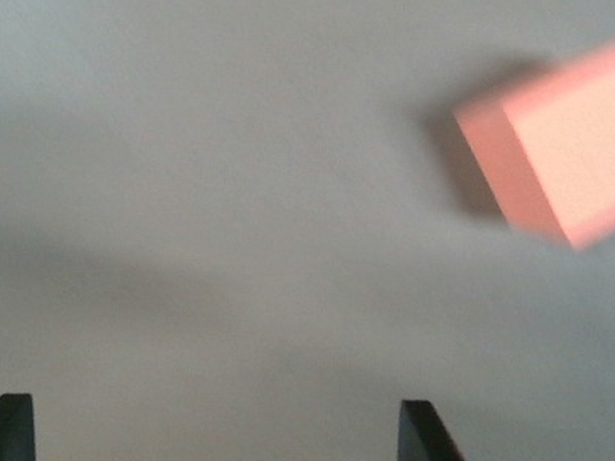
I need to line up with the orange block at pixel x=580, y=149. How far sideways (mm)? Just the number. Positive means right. +138
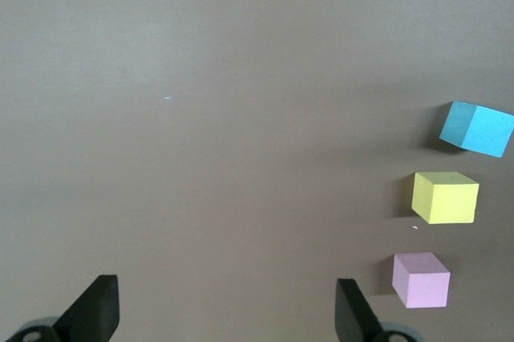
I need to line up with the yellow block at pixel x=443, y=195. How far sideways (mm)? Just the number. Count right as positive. +276
